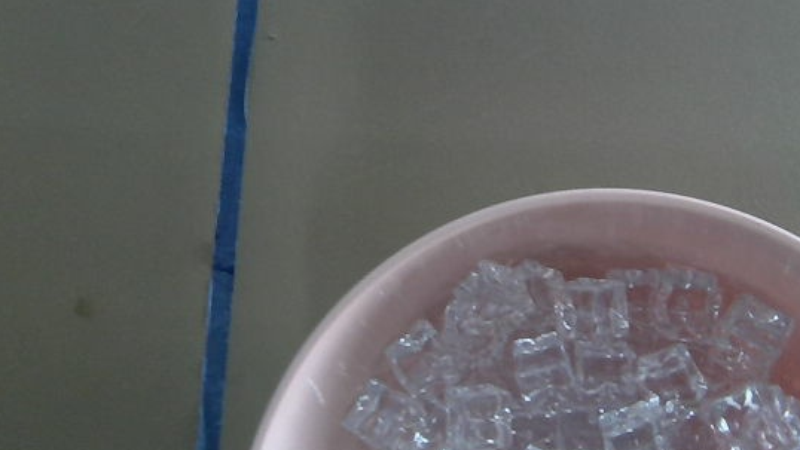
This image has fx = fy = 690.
| the ice @ (594, 305) measured width | 0.9 in. |
| the ice @ (594, 305) distance from viewpoint | 9.3 in. |
